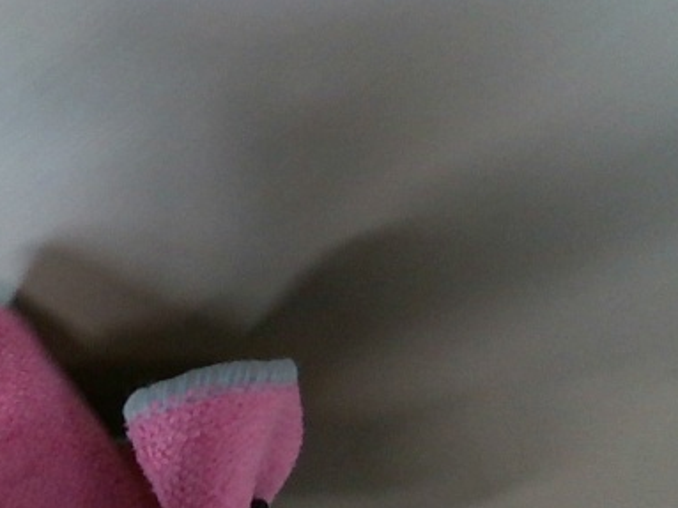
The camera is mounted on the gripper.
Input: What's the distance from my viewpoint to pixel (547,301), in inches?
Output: 6.2 inches
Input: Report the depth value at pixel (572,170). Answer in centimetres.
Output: 14.5 centimetres
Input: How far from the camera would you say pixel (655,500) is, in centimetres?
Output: 17.6 centimetres
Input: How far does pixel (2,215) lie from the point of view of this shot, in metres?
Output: 0.164 metres
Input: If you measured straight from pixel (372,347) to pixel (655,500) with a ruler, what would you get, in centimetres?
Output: 8.2 centimetres
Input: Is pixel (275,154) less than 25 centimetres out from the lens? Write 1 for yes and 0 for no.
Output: 1
